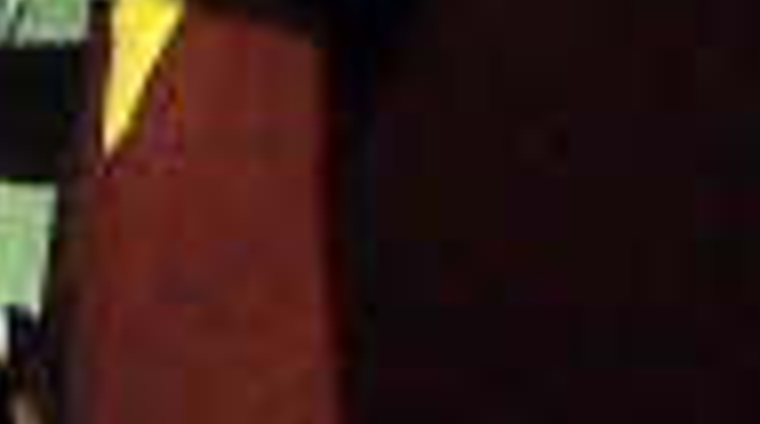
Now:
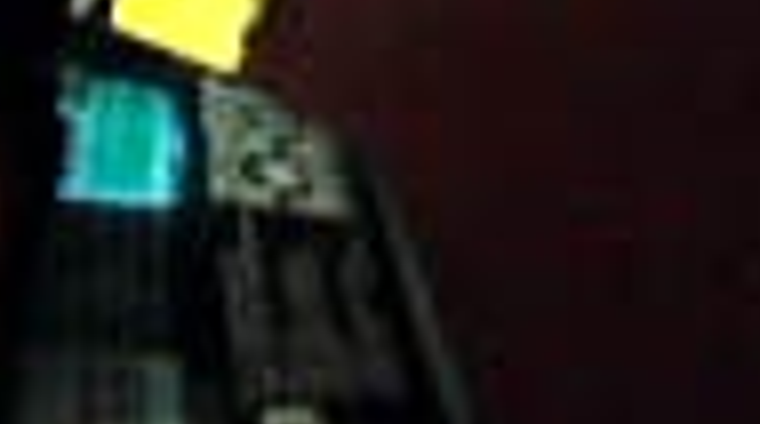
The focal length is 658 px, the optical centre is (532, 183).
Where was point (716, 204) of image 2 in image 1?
out of view
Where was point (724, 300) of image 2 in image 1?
out of view
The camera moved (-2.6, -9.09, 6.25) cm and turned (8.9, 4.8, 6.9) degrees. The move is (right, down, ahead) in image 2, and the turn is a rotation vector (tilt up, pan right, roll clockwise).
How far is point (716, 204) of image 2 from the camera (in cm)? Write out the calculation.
Same point in image 1: out of view, so can't triangulate
Estimated depth ≈ 6.5 cm
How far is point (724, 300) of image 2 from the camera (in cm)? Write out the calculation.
Same point in image 1: out of view, so can't triangulate
Estimated depth ≈ 6.1 cm
